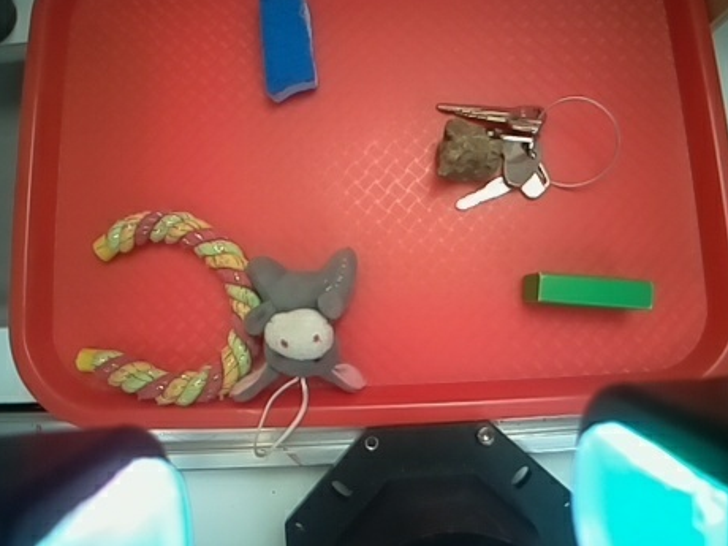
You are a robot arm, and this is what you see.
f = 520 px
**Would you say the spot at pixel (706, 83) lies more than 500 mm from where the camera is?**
Nope.

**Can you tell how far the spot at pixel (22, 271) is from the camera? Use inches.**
11.2 in.

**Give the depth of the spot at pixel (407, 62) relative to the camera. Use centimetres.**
30.3 cm.

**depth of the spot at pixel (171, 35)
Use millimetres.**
307 mm.

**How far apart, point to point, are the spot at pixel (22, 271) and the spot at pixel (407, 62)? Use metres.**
0.247 m.

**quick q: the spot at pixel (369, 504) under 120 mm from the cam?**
Nope.

